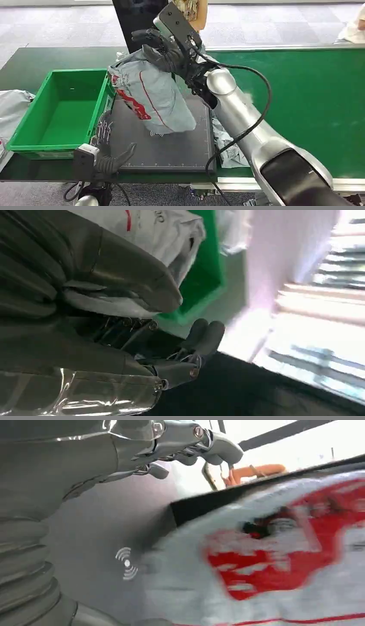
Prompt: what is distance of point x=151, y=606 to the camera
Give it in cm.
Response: 34.7

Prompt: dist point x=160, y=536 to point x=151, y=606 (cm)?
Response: 14.0

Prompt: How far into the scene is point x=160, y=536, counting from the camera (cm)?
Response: 40.3

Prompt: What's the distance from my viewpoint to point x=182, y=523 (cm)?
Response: 45.3

